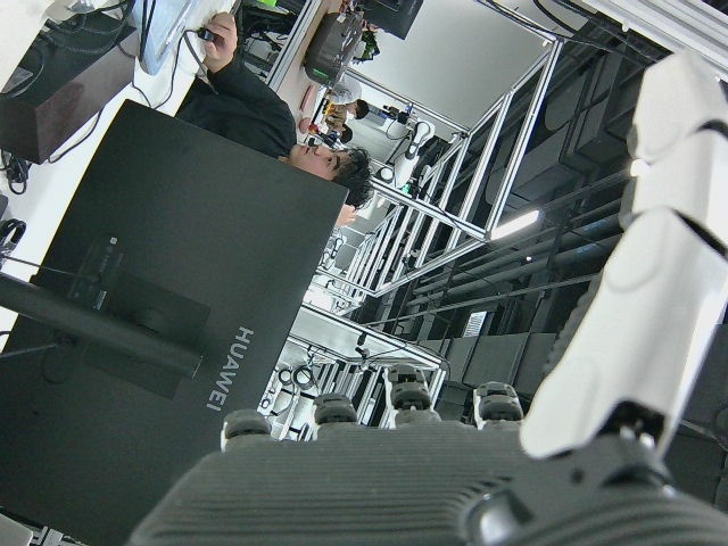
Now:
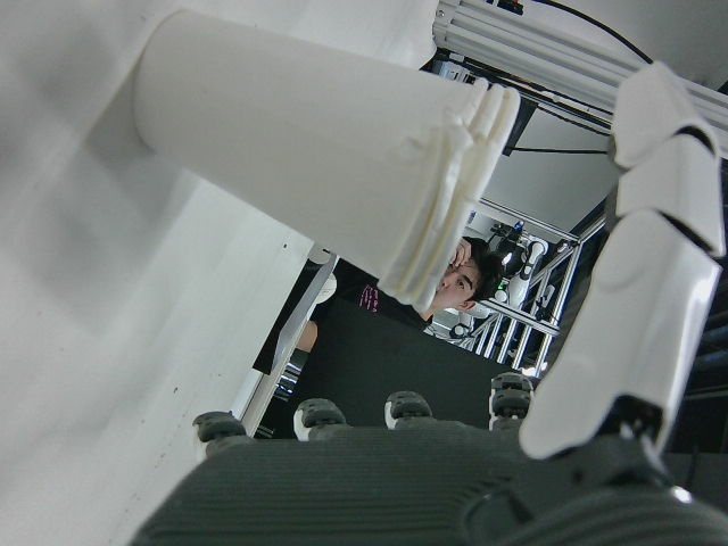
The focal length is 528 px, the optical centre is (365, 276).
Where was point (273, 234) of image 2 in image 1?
out of view
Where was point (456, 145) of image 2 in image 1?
out of view
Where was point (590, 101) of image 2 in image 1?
out of view
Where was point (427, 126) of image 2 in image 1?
out of view
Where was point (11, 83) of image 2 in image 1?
out of view
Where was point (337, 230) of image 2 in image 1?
out of view
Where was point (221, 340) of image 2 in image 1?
out of view
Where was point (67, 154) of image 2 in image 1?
out of view
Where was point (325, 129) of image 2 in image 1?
out of view
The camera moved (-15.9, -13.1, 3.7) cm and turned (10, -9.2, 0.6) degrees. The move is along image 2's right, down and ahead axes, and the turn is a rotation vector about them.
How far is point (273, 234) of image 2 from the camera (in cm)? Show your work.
In image 1: out of view, so can't triangulate
Estimated depth: about 39.1 cm
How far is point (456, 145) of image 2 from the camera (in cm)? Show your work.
In image 1: out of view, so can't triangulate
Estimated depth: about 14.8 cm
